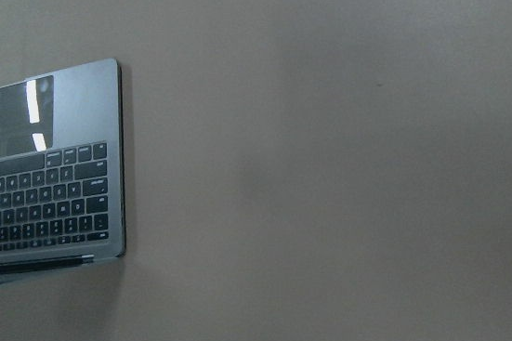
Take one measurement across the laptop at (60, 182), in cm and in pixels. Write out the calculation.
Physical size ~ 21.6 cm
Endpoints: (57, 70), (63, 266)
Size in the image = sqrt((63 - 57)**2 + (266 - 70)**2) = 196 px
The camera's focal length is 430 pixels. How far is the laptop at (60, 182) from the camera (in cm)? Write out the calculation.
Depth = focal length * physical size / size in the image = 430 * 21.6 / 196 = 47.4 cm
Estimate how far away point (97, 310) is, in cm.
43.2
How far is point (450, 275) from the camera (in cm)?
33.9
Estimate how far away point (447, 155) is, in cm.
35.2
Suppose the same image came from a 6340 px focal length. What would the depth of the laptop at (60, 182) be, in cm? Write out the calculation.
Depth = focal length * physical size / size in the image = 6340 * 21.6 / 196 = 698.7 cm
